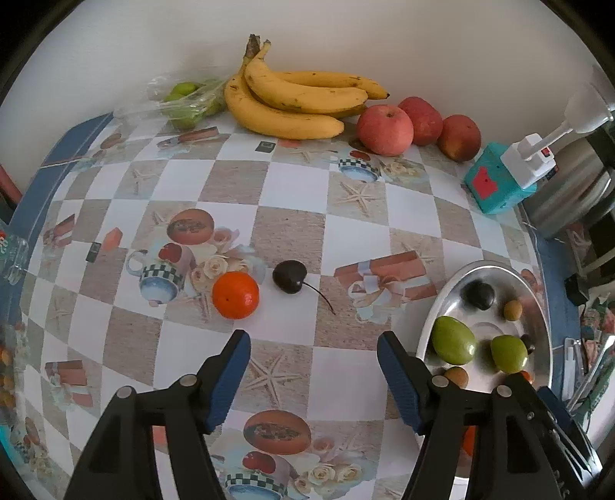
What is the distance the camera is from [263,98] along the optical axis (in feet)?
0.749

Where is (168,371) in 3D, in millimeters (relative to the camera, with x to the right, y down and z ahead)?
(-121, 84, 159)

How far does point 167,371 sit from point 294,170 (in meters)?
0.236

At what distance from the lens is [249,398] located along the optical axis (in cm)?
16.1

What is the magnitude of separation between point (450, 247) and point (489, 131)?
0.322 metres

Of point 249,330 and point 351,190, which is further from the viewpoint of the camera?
point 351,190

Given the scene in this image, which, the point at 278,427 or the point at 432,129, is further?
the point at 432,129

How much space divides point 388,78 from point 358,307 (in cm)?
35.9

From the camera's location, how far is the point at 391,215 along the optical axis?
23.6cm

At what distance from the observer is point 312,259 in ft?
0.685

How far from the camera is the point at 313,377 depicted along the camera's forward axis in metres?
0.174

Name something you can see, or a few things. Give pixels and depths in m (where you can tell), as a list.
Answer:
- bowl (524, 297)
- dark cherry (289, 275): 0.184 m

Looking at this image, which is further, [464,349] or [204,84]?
[204,84]

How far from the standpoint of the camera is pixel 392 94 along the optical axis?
0.976 feet

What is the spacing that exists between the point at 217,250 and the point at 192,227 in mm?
40

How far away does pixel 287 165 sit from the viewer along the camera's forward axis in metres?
0.244

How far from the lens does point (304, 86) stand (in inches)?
8.55

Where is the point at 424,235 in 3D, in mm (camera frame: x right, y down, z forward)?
(121, -38, 233)
